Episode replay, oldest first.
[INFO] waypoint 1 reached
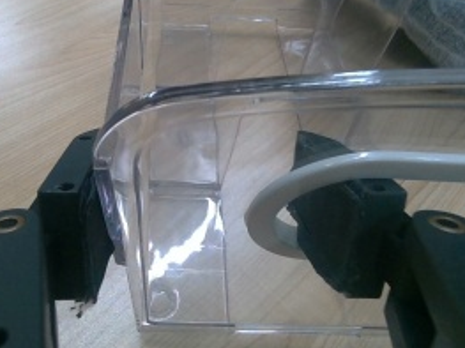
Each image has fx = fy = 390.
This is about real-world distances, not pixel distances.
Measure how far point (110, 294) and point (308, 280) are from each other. 9.8 centimetres.
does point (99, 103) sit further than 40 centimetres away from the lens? No.
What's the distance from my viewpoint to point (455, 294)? 6.3 centimetres.
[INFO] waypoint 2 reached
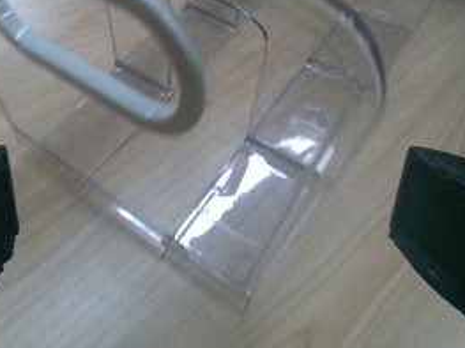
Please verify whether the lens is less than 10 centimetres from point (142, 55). No.
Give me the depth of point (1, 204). 7.4 centimetres.
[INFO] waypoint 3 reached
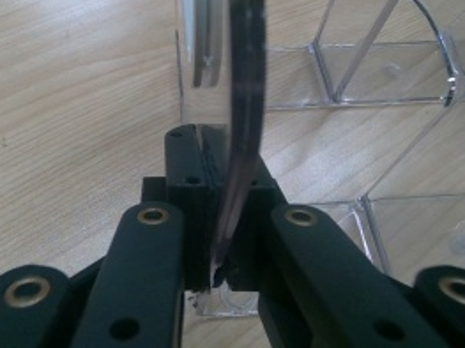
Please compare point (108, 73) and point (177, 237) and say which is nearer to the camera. Point (177, 237).
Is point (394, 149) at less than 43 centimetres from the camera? Yes.
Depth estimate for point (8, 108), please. 19.1 centimetres.
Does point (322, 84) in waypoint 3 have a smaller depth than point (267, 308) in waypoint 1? No.
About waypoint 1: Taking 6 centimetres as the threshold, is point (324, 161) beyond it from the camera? Yes.
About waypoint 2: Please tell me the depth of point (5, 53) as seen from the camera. 23.3 centimetres.
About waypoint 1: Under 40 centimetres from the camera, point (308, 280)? Yes.
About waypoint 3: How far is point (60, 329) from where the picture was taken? 5.5 centimetres.
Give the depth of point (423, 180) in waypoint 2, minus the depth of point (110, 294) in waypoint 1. -9.3 centimetres.
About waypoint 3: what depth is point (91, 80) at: 20.5 centimetres.
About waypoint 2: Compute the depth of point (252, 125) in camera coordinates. 22.8 centimetres.
